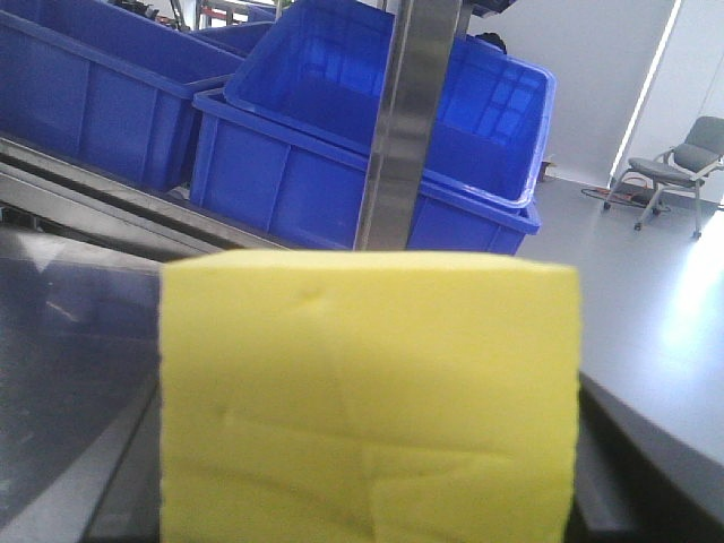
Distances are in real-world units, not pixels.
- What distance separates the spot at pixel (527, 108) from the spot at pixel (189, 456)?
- 939 millimetres
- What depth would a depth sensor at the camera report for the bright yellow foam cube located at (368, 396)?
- 76 millimetres
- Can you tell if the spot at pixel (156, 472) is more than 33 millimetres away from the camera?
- yes
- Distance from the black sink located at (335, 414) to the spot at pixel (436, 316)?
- not in the image
